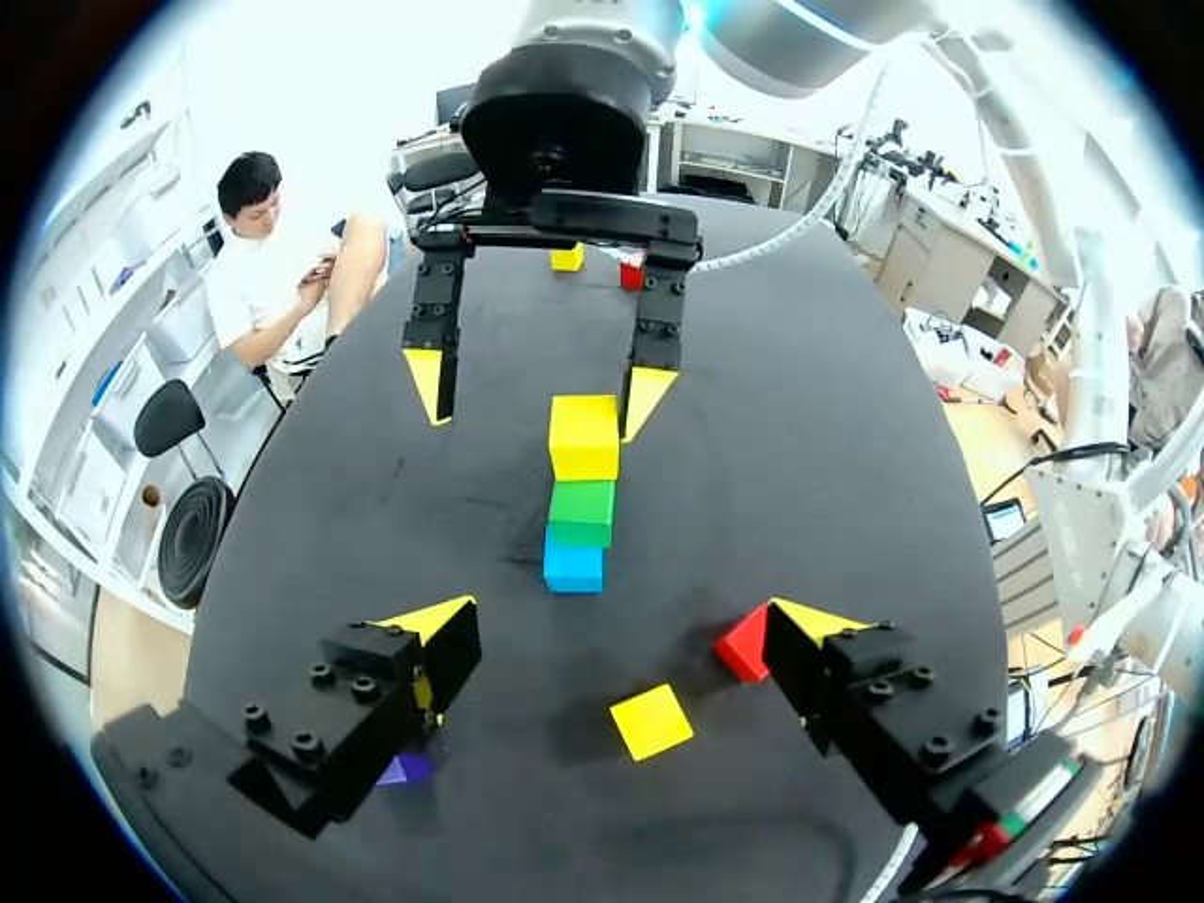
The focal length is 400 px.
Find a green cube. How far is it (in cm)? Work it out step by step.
Position in the image: (584, 503)
Edges: (550, 509), (612, 514)
Span in the image = sqrt((612 - 550)^2 + (514 - 509)^2) = 62 px
True span ≈ 3.0 cm
Depth = focal length * true span / span in the image = 400 * 3.0 / 62 = 19.4 cm
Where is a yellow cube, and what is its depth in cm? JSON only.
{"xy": [649, 719], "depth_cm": 15.9}
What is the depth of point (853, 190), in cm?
172.8
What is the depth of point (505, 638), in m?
0.205
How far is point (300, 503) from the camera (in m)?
0.246
